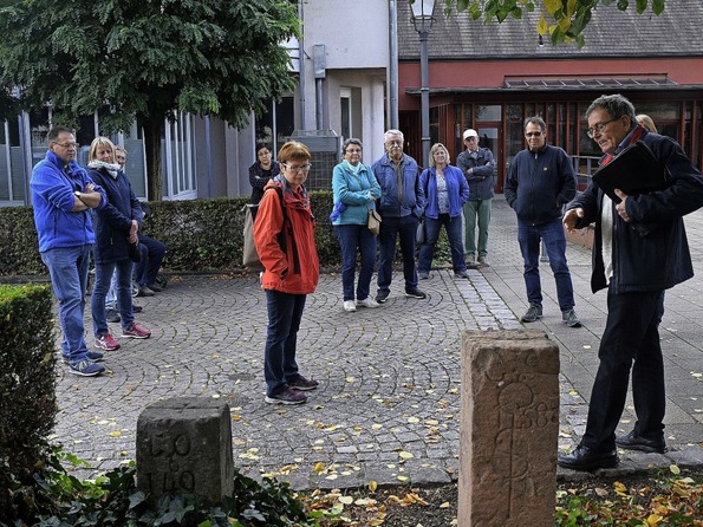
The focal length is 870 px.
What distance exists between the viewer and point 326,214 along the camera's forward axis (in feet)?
41.9

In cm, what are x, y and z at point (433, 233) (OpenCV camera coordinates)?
(113, -42, 1202)

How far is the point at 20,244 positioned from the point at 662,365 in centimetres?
982

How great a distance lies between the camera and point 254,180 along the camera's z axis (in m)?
13.1

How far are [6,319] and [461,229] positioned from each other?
8816 millimetres

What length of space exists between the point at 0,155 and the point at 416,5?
1047 centimetres

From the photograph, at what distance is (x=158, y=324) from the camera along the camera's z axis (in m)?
9.30

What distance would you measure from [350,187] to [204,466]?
20.3 ft

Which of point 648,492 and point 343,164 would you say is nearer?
point 648,492

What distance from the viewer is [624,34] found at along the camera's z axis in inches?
1218

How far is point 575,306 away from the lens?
385 inches

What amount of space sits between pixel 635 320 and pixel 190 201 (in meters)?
8.90

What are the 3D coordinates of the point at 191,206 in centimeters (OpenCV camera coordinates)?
(-232, -83, 1261)

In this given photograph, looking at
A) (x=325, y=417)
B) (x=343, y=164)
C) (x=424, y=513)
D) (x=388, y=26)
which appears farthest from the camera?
(x=388, y=26)

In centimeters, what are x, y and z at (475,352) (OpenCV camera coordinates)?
(53, 38, 368)

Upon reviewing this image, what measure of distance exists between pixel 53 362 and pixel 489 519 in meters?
2.35

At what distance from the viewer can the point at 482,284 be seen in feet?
37.7

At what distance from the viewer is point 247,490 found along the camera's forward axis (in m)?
4.16

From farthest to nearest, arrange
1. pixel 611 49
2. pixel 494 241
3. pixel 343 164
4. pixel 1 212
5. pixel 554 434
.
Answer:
1. pixel 611 49
2. pixel 494 241
3. pixel 1 212
4. pixel 343 164
5. pixel 554 434

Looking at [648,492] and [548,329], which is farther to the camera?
[548,329]

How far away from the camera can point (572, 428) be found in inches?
220

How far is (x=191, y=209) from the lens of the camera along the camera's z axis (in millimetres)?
12596

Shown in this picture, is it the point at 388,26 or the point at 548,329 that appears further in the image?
the point at 388,26
